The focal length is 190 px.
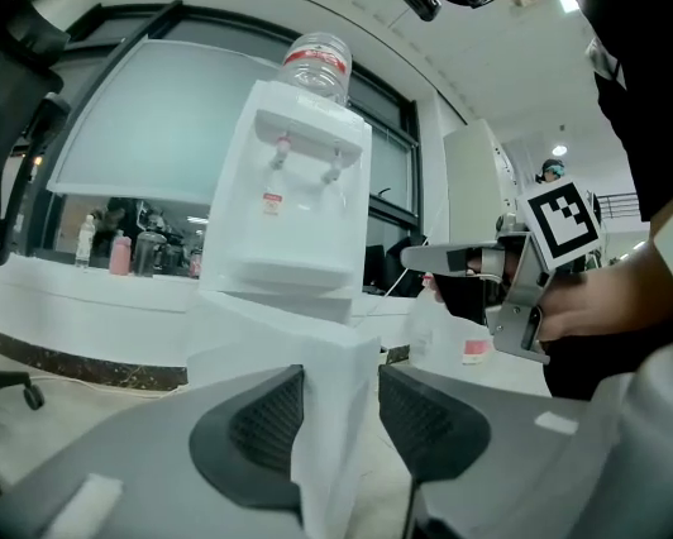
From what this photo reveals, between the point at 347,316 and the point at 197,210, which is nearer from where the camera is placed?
the point at 347,316

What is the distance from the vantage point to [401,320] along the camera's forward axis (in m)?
1.01

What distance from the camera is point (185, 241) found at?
0.86m

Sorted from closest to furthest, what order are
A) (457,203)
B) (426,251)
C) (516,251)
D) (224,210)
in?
(516,251) < (426,251) < (224,210) < (457,203)

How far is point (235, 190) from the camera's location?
287mm

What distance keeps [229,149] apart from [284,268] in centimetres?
22.7

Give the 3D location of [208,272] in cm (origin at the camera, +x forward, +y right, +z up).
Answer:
(25.6, -19.2, -0.4)

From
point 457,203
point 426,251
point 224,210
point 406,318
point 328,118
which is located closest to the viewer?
point 426,251

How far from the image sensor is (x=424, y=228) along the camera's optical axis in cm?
151.5

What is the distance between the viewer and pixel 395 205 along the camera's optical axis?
1.42 m

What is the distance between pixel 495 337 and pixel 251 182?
411mm

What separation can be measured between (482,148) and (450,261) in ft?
5.40

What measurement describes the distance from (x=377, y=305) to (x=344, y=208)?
0.64m

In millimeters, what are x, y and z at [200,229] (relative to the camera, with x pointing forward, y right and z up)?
(872, -709, 213)

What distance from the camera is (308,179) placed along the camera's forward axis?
14.56 inches

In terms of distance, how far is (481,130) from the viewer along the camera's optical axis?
109.3 centimetres

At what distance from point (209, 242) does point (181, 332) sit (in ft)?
1.53

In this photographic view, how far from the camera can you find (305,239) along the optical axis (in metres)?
0.36

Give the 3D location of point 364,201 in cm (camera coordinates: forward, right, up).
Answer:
(39.7, 6.1, 14.6)

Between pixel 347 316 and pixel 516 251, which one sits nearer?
pixel 516 251

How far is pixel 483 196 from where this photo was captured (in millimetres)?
1114

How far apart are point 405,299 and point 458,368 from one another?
0.48 meters
